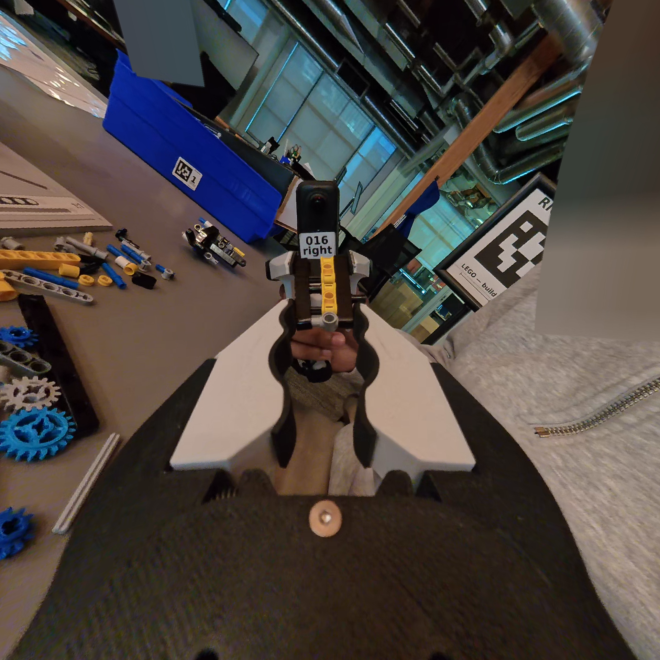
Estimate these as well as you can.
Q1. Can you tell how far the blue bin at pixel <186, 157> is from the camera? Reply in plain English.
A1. Measured from the camera, the blue bin at pixel <186, 157> is 0.428 m away.

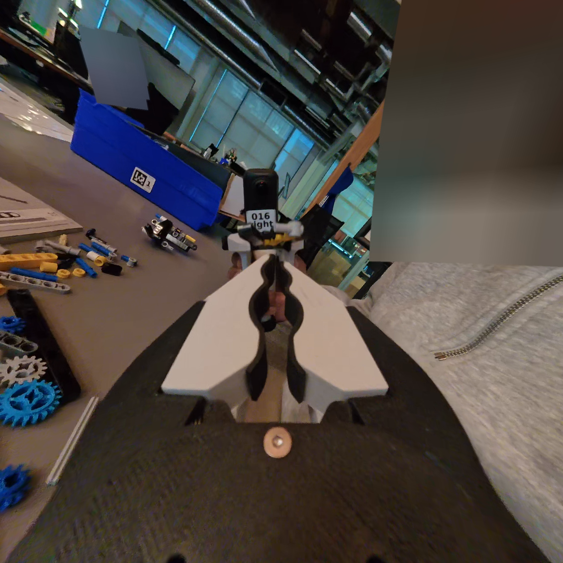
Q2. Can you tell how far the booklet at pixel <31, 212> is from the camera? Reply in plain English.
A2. Measured from the camera, the booklet at pixel <31, 212> is 0.223 m away.

